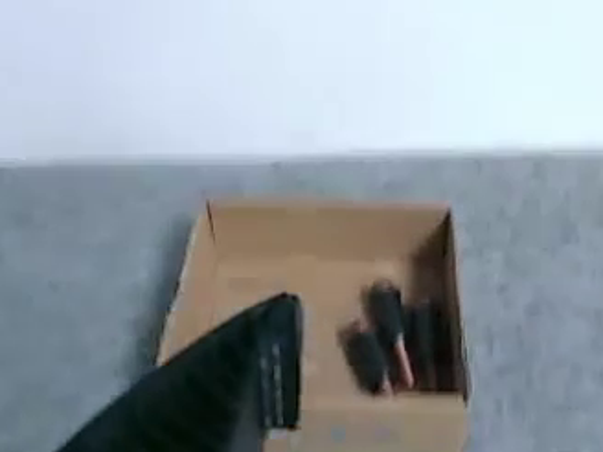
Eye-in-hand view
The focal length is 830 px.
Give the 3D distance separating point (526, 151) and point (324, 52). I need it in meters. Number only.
0.170
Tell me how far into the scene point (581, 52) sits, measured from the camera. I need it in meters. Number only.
0.560
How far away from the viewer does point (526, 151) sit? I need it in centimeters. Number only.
60.4
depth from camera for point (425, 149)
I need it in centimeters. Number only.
61.4
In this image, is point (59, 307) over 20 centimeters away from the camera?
Yes
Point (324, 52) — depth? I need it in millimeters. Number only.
564
